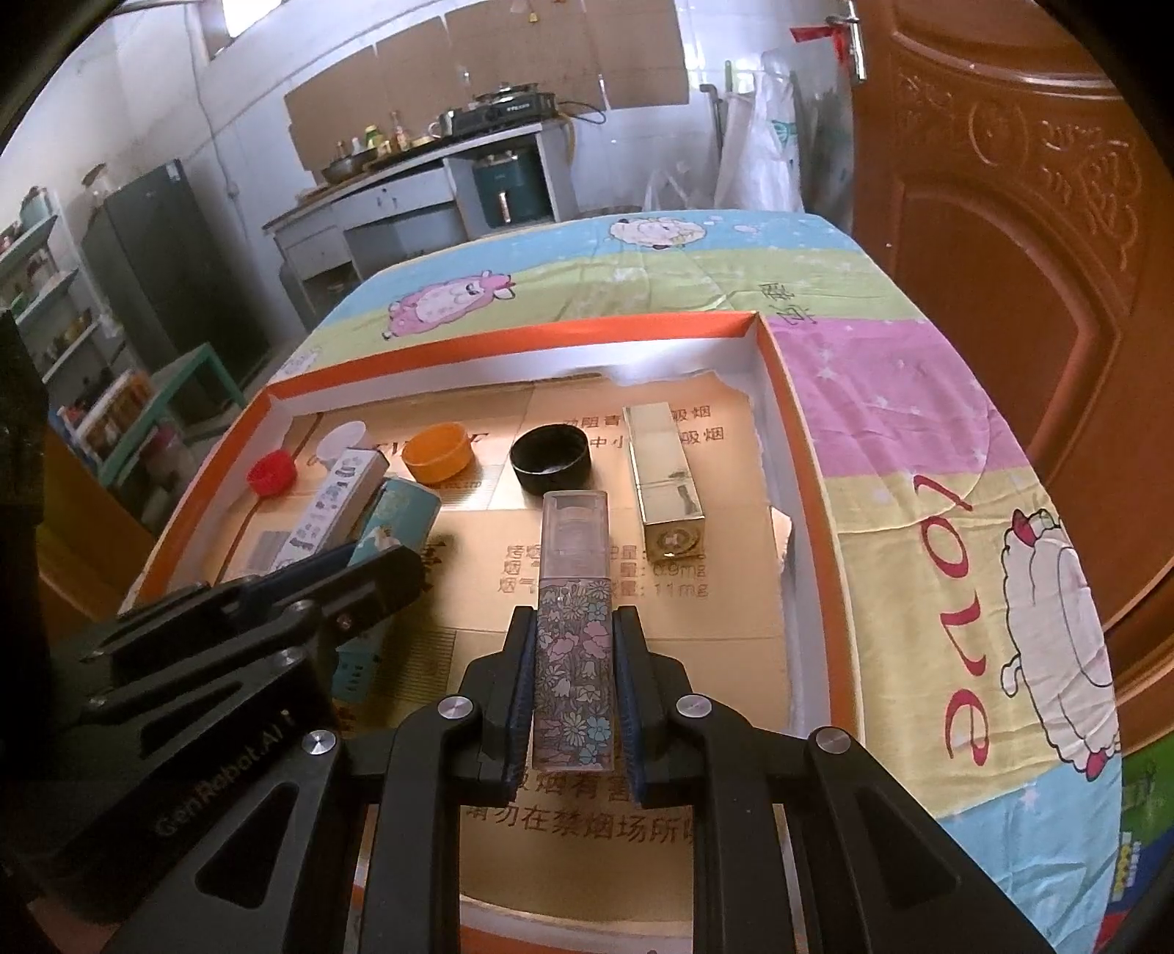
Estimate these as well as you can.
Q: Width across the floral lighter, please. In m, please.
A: 0.019 meters.
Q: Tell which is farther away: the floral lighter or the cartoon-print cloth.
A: The cartoon-print cloth.
